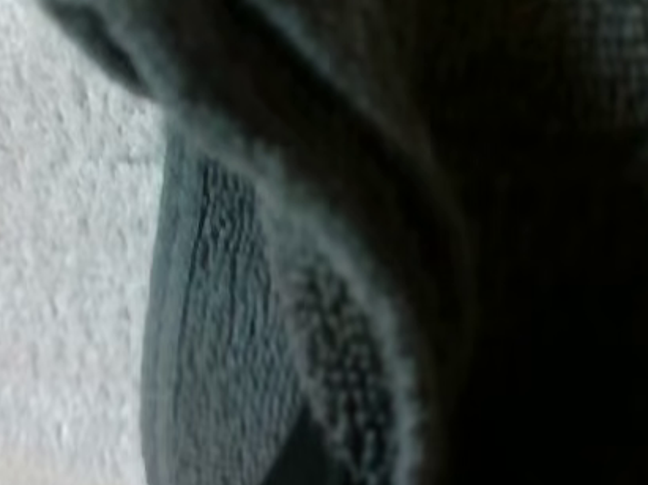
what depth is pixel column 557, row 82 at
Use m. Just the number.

0.129

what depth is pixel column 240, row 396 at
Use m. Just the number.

0.183

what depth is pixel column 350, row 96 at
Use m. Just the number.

0.119

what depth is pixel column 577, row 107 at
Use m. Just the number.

0.129

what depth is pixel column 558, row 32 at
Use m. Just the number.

0.127

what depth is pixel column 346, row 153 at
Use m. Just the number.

0.118

